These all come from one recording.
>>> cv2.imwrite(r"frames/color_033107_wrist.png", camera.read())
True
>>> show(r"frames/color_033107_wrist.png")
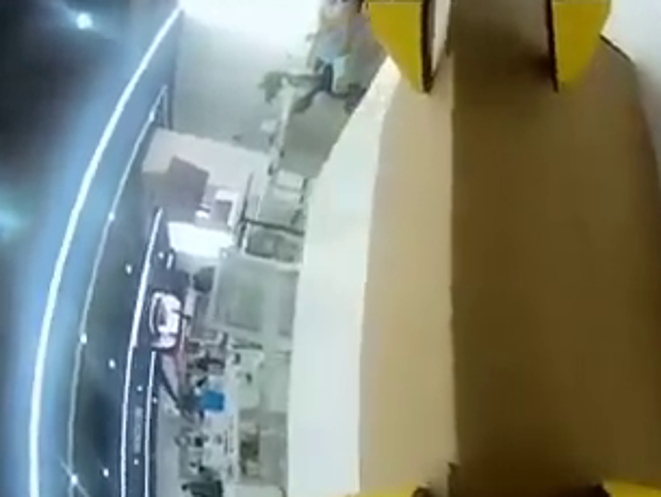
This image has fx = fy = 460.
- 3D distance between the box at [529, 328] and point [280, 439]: 5.2 meters
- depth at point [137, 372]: 5.8 meters
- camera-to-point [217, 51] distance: 5.9 meters
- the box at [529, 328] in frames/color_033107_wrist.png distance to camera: 0.1 meters
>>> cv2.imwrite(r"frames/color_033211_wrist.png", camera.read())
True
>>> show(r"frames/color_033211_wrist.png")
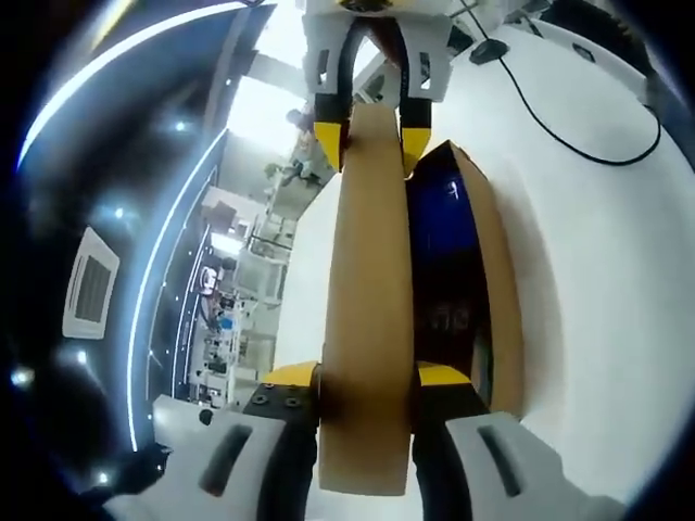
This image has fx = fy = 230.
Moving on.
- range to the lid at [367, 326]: 0.1 meters
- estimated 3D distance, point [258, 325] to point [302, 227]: 2.2 meters
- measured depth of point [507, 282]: 0.2 meters
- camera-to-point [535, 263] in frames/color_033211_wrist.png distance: 0.2 meters
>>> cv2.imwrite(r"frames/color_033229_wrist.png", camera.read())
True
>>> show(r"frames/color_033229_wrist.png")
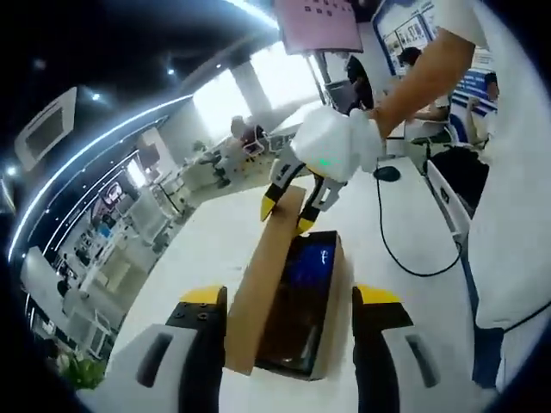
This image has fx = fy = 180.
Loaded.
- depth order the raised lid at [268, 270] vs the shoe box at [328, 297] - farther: the shoe box
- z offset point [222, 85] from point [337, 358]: 4.1 meters
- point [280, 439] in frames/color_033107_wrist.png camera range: 4.9 meters
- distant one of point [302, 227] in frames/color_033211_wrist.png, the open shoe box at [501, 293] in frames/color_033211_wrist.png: point [302, 227] in frames/color_033211_wrist.png
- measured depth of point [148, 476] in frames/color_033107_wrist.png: 5.2 meters
